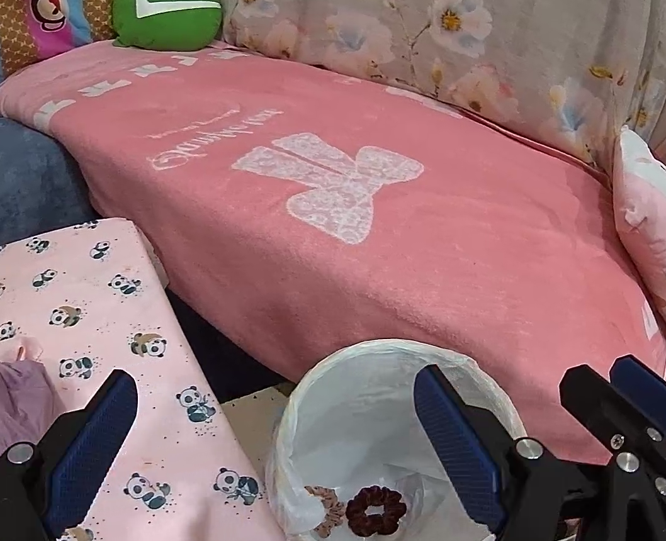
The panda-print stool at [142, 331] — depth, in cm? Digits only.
34.0
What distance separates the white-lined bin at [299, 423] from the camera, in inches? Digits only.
12.2
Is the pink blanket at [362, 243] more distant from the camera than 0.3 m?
Yes
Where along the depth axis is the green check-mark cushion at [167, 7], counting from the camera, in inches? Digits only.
34.4
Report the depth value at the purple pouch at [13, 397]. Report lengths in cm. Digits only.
21.1
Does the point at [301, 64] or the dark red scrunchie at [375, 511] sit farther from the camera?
point at [301, 64]
